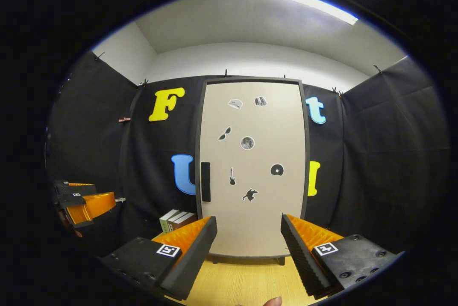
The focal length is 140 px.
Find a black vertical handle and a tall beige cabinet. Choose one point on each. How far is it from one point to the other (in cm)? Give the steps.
Black vertical handle: at (205, 182), depth ≈ 42.2 cm
Tall beige cabinet: at (252, 169), depth ≈ 42.8 cm
Difference across the image ≈ 15.7 cm
Depth difference = 42.8 − 42.2 = 0.6 cm
Total distance = √(difference across the image² + depth difference²) = √(15.7² + 0.6²) = 15.7 cm
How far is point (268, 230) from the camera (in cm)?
41.0
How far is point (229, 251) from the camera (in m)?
0.413
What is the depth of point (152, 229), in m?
0.740
